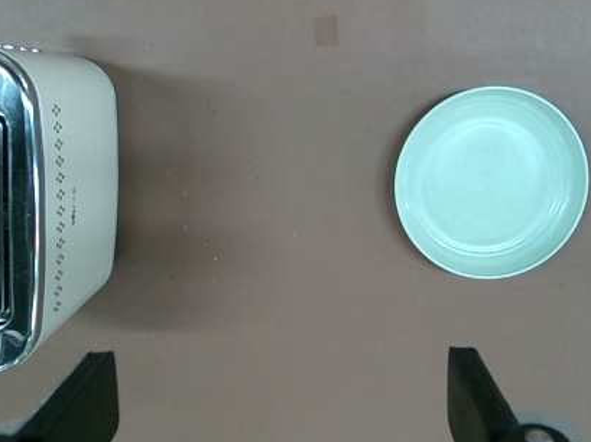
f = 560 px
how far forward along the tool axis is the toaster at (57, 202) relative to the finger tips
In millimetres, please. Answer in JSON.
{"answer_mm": 267}
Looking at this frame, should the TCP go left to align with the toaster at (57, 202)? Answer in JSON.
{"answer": true}
